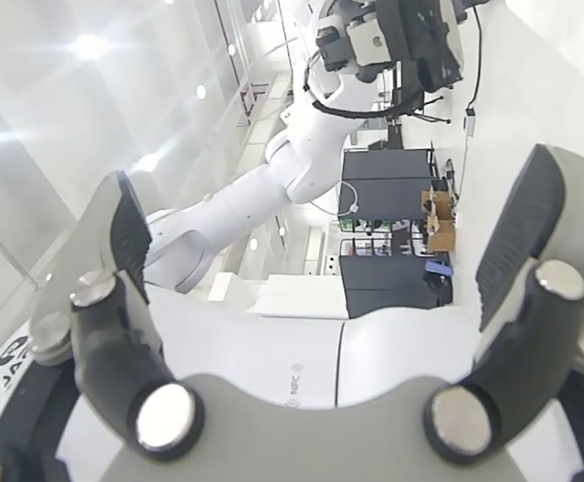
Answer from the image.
What depth does the camera see the point at (239, 92) at?
[A] 1.92 meters
[B] 1.00 meters
[C] 7.12 meters
[D] 3.70 meters
Answer: C
Work out how far the point at (154, 405) is from the camera's viewpoint.
[A] 0.07 meters
[B] 0.04 meters
Answer: A
What's the distance between the point at (488, 82) and the point at (533, 81)?
[A] 0.42 meters
[B] 0.60 meters
[C] 0.86 meters
[D] 0.30 meters
Answer: C
